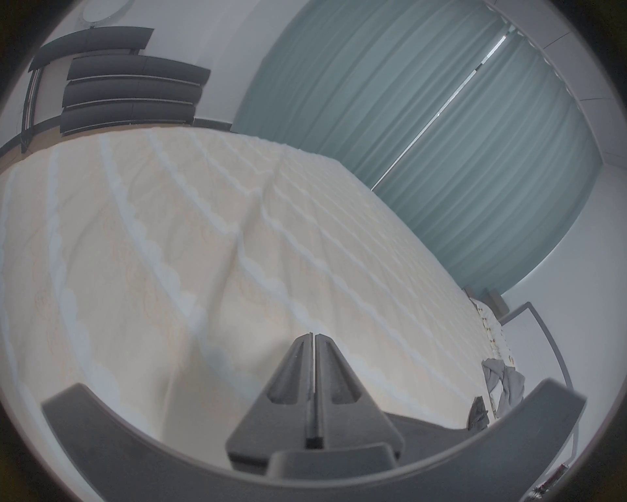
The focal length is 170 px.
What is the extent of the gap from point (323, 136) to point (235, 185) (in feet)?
4.500

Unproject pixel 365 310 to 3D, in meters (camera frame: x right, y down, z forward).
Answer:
(0.068, 0.077, 0.207)

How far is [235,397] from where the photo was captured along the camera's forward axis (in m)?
0.080

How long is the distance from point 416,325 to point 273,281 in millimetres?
268

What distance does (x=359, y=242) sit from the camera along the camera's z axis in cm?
33.4

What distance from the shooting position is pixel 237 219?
181 millimetres

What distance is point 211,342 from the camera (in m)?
0.094

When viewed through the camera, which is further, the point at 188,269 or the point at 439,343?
the point at 439,343

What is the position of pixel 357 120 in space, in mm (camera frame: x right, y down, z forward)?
(352, -1031, 1106)

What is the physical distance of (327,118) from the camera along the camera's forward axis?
1.185m

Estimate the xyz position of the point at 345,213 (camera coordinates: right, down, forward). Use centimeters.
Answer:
(8.1, -9.2, 40.4)

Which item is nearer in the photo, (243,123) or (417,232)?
(417,232)

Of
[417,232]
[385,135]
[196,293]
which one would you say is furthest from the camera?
[417,232]

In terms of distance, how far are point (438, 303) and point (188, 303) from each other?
1.900 feet

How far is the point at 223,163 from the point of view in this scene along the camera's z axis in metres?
0.239

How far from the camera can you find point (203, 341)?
9.1cm

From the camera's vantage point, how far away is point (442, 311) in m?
0.405

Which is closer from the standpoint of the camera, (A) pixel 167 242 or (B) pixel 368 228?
(A) pixel 167 242

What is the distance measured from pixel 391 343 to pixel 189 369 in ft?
0.715

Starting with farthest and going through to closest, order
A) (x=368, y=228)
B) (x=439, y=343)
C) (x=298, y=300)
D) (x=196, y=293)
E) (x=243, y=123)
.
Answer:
1. (x=243, y=123)
2. (x=368, y=228)
3. (x=439, y=343)
4. (x=298, y=300)
5. (x=196, y=293)

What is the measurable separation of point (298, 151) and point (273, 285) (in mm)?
617

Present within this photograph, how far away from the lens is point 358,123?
3.658ft

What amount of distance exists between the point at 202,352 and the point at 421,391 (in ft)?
0.854
